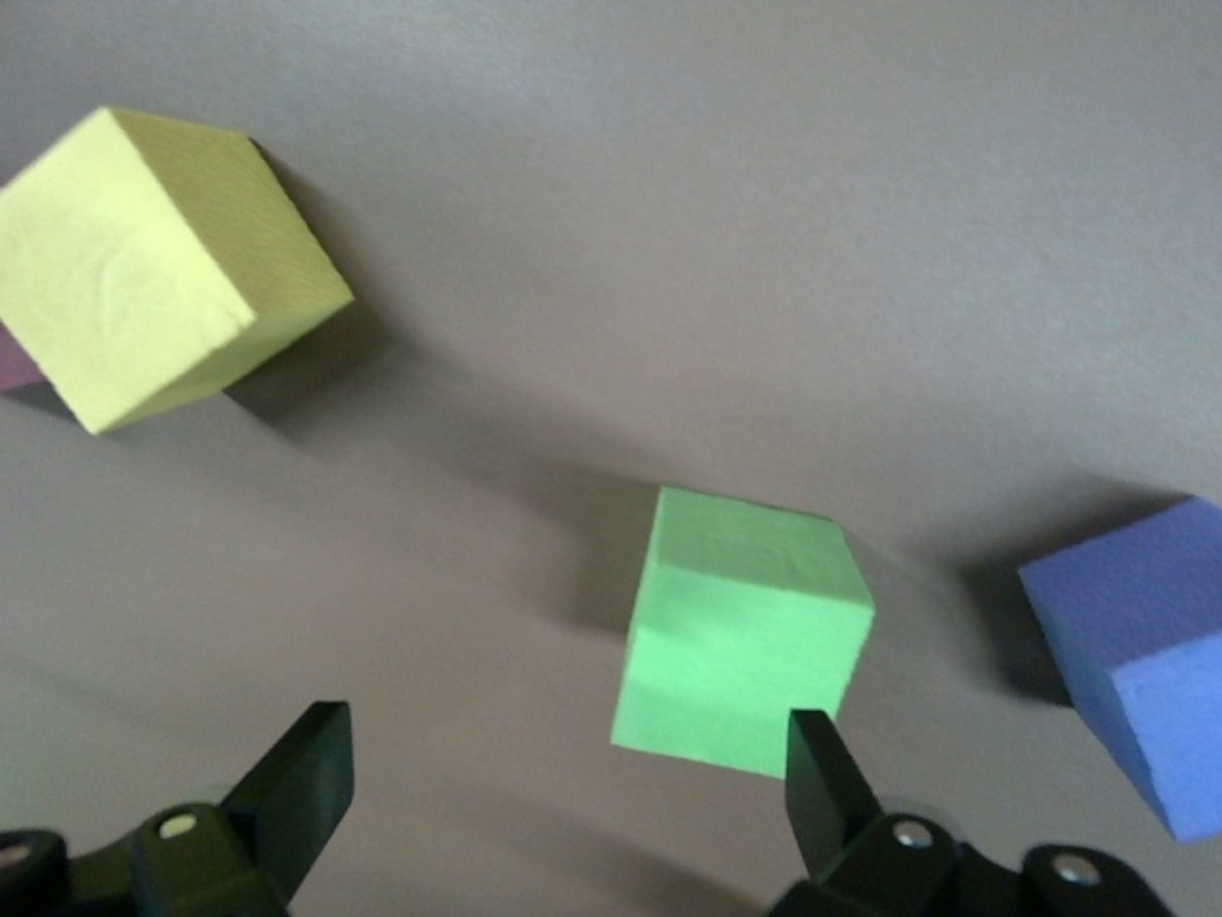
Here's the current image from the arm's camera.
If a horizontal line swept up the image from its bottom edge, which would it touch first, the yellow block at x=163, y=266 or the purple block at x=1127, y=602?
Answer: The purple block.
In a vertically flipped version of this photo, is the yellow block at x=163, y=266 on the left or right?
Answer: Left.
If the purple block at x=1127, y=602 and the yellow block at x=163, y=266 were packed into a tray keeping their left-to-right order from the photo, which end would the purple block at x=1127, y=602 go in, right or left?
Answer: Right.
After a horizontal mirror of the image, is the green block at x=753, y=616 found to the right or left of the purple block at x=1127, y=602?
Answer: Right.
